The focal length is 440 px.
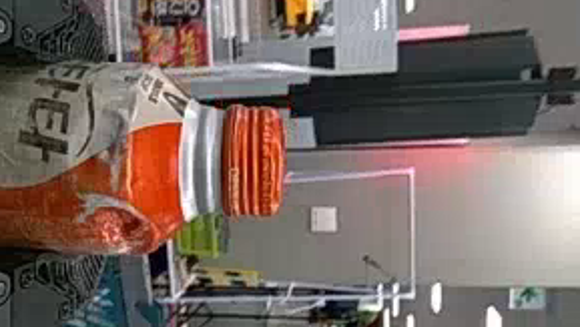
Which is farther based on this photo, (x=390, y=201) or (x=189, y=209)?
(x=390, y=201)

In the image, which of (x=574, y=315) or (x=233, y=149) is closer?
(x=233, y=149)

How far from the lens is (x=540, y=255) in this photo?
215.8 centimetres

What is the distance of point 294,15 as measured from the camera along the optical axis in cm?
764.3

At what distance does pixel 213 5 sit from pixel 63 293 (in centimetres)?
119.4

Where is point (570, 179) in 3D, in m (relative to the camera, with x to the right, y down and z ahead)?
(1.302, 0.074, 2.091)

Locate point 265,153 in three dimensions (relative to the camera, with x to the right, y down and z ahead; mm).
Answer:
(-8, -3, 138)

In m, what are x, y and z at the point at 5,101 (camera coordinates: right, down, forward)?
(-0.088, -0.019, 0.128)

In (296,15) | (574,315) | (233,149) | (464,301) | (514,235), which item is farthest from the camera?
(296,15)

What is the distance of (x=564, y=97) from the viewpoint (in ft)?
4.355

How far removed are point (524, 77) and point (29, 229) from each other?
1494 mm

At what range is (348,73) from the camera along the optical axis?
55.65 inches

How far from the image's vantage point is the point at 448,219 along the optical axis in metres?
2.187

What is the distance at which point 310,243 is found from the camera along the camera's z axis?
227.7 cm

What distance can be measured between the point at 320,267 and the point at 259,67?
1.387 meters

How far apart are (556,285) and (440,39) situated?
57.29 inches

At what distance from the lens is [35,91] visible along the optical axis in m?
0.128

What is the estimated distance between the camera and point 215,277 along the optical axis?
2.351m

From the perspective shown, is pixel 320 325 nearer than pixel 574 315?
No

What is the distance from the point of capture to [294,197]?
2252 millimetres

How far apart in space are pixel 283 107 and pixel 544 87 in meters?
0.773

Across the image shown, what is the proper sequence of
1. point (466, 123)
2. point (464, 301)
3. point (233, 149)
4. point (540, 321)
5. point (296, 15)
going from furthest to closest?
point (296, 15)
point (464, 301)
point (540, 321)
point (466, 123)
point (233, 149)

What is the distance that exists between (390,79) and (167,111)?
4.391 feet
